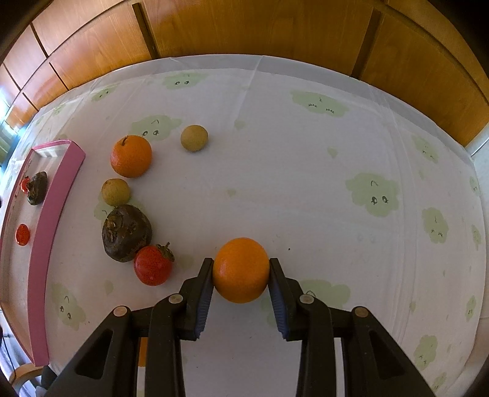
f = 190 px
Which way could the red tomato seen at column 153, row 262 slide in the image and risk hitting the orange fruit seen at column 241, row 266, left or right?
right
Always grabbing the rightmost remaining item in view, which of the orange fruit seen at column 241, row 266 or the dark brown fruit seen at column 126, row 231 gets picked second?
the dark brown fruit
